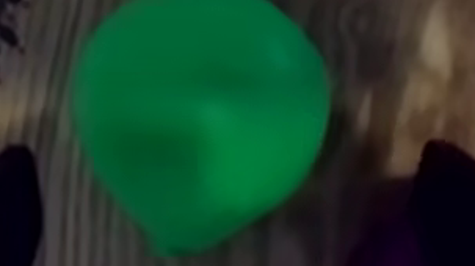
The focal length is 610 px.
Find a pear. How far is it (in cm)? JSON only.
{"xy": [204, 108], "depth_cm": 14.4}
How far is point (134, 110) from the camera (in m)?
0.147
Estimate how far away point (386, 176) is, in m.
0.209
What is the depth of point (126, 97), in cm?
14.8
